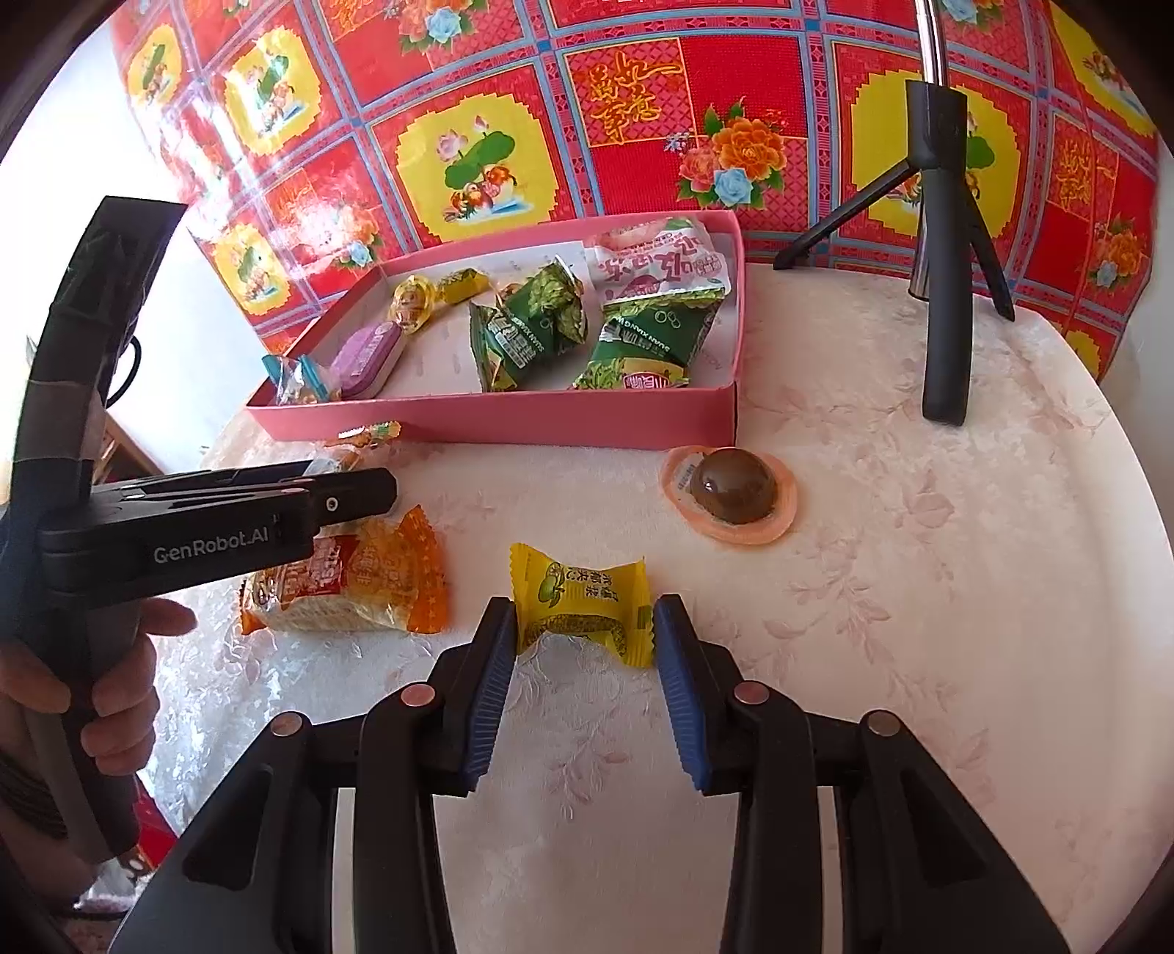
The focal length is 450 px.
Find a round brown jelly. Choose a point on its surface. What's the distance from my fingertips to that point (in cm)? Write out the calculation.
Where the fingertips would meet: pixel (592, 616), depth ≈ 12.9 cm
Round brown jelly: pixel (731, 481), depth ≈ 13.6 cm
Ahead = object depth − fingertip depth = 13.6 − 12.9 = 0.7 cm
Right of the fingertips ≈ 4.4 cm
Down from the fingertips ≈ -4.0 cm
Straight-line distance = √(ahead² + right² + down²) = √(0.7² + 4.4² + (-4.0)²) = 6.0 cm
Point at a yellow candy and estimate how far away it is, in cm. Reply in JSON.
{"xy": [605, 607], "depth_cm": 11.6}
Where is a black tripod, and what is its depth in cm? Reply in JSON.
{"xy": [952, 362], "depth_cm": 13.3}
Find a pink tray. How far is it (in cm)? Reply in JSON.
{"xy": [674, 415], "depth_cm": 14.7}
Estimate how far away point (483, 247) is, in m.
0.285
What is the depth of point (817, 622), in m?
0.115
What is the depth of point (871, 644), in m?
0.106
